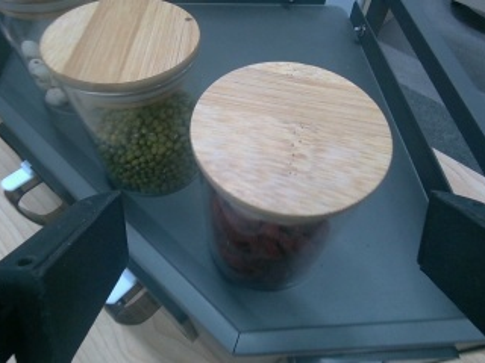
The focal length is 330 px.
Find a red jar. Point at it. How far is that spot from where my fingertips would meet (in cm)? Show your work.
Where the fingertips would meet: at (269, 200), depth ~ 11.2 cm
Red jar: at (291, 136), depth ~ 10.4 cm
Ahead = object depth - fingertip depth = 10.4 - 11.2 = -0.8 cm
Right of the fingertips ~ 0.6 cm
Down from the fingertips ~ -2.1 cm
Straight-line distance = sqrt(ahead**2 + right**2 + down**2) = sqrt((-0.8)**2 + 0.6**2 + (-2.1)**2) = 2.3 cm
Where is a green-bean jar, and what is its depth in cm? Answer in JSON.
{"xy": [143, 142], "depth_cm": 15.0}
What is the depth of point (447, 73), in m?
0.177
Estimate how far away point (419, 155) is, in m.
0.202
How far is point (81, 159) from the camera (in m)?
0.193
